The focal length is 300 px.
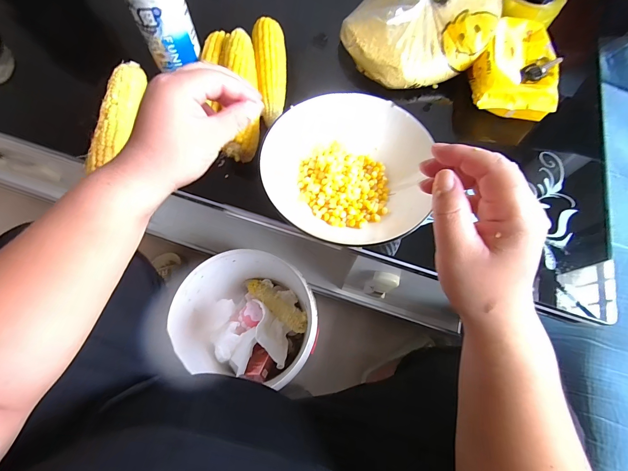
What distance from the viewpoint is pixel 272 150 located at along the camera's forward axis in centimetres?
33.4

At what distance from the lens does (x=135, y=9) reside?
35.5 cm

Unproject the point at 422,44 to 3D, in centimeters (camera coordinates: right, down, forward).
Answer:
(15.6, -27.5, 42.9)

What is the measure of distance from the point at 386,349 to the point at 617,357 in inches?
19.51

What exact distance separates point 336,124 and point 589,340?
0.44 meters

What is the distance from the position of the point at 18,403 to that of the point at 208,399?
15.4 cm

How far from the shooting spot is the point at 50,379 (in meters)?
0.24

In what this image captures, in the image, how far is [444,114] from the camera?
50.0cm

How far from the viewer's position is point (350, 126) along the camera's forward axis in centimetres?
37.3

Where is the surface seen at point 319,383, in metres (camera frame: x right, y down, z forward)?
(0.014, 0.388, 0.780)

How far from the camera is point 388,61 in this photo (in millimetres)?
434

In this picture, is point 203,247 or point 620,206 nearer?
point 620,206

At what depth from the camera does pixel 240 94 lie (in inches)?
9.39

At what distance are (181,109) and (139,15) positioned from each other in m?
0.26

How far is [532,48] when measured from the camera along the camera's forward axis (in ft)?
1.56

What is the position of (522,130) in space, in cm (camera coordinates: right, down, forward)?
(31.9, -16.1, 45.7)

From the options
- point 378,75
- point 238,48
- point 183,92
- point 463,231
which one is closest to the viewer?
point 463,231

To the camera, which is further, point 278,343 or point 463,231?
point 278,343

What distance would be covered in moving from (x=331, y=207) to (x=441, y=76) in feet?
0.95

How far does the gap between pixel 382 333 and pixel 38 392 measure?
28.14 inches

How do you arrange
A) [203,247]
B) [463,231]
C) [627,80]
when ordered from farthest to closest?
[203,247] → [627,80] → [463,231]

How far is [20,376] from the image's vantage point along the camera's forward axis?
0.689 ft

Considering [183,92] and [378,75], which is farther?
[378,75]
